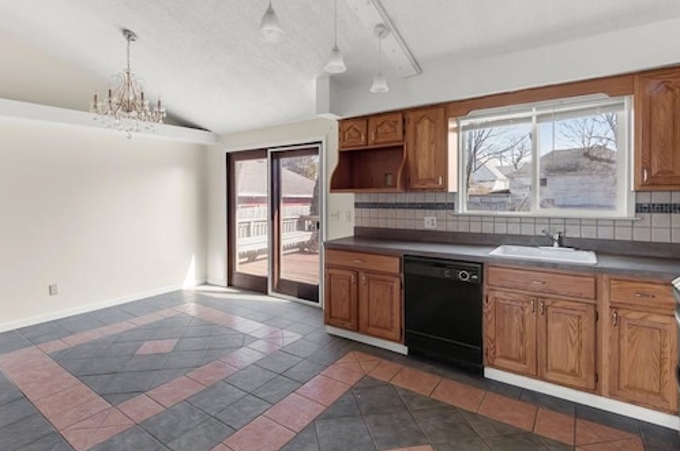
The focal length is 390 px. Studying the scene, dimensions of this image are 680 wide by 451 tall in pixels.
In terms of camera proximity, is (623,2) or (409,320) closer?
(623,2)

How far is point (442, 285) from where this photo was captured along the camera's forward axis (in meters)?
3.13

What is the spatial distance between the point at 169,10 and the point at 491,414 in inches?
152

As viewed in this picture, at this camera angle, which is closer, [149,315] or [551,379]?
[551,379]

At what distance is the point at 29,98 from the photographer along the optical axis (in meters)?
4.11

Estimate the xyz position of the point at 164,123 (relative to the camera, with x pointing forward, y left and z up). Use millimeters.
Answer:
(5296, 2375, 1364)

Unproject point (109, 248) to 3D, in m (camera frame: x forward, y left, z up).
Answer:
(4.84, 2.90, -0.30)

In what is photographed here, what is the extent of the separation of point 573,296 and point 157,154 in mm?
5062

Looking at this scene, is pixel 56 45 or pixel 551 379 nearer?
pixel 551 379

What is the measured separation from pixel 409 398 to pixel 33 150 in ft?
14.7

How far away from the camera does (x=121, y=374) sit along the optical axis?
295 centimetres

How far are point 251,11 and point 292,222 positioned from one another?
2.67 meters

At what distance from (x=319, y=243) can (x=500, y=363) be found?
2633 millimetres

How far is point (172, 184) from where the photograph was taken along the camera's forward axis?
560 cm

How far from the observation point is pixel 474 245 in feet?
11.5

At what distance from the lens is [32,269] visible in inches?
162

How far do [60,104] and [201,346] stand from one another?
3191 mm

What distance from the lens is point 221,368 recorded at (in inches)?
121

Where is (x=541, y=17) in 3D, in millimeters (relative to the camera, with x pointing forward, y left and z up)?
(2770, -1343, 1387)

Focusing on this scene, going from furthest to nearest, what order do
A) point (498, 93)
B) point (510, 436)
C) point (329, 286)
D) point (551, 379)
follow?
1. point (329, 286)
2. point (498, 93)
3. point (551, 379)
4. point (510, 436)

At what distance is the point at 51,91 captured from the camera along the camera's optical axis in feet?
14.1

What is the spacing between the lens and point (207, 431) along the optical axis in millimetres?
2243

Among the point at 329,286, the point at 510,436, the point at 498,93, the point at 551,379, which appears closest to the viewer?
the point at 510,436
